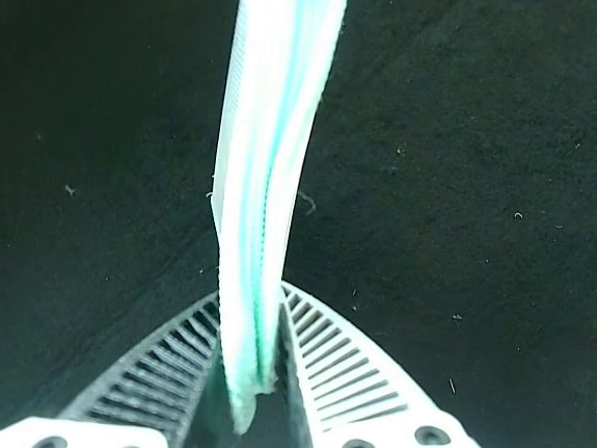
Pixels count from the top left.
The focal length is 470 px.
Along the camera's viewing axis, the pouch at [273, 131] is 102 millimetres out.
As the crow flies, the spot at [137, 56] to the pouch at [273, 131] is 291 millimetres.
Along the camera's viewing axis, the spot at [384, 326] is 284 millimetres out.
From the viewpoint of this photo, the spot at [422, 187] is 292 millimetres away.
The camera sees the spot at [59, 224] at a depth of 342 millimetres.
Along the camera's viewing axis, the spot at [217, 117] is 328 millimetres out.
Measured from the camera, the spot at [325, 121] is 310 millimetres away.
